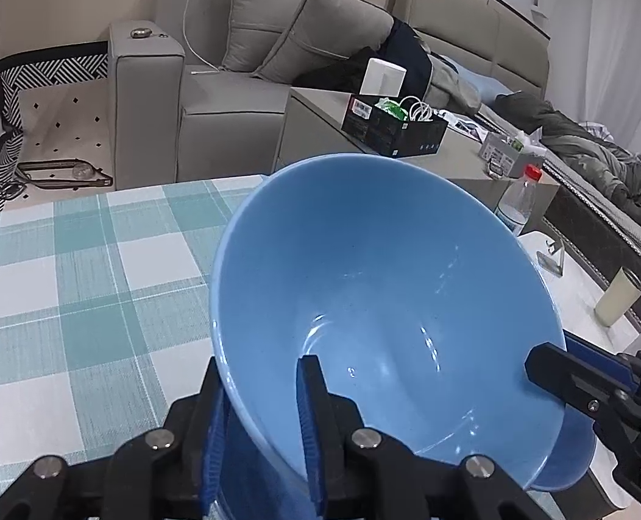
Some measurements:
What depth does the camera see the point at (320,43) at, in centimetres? around 117.5 cm
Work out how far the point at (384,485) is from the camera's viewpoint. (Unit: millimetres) around 64 mm
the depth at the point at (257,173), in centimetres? around 116.8 cm
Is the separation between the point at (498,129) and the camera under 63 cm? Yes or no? no
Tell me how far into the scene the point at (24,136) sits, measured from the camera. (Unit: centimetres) around 124.2 cm
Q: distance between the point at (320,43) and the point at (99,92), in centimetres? around 100.4 cm
